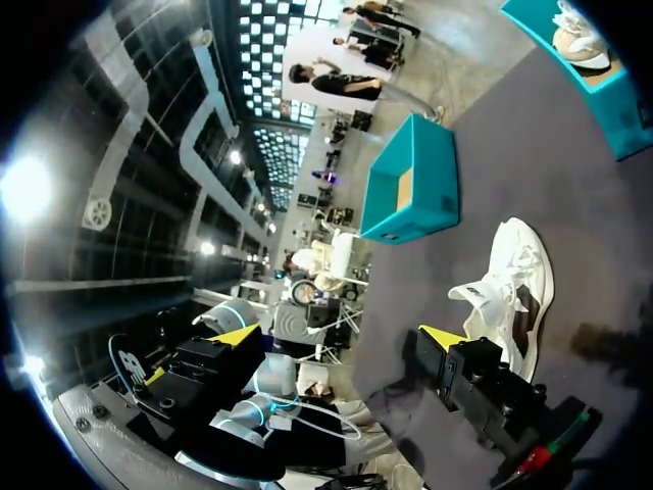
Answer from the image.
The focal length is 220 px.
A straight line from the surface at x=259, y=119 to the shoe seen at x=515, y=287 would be 7.6 m long.
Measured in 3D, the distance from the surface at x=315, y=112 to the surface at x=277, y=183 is 2.7 m.
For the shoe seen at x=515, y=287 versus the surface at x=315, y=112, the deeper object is the surface at x=315, y=112.
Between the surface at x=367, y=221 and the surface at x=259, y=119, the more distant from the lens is the surface at x=259, y=119.
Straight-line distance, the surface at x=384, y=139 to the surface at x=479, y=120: 3.8 m.
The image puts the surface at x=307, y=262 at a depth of 2.7 m.
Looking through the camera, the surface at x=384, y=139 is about 3.7 m away.
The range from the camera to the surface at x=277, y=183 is 7.0 m.
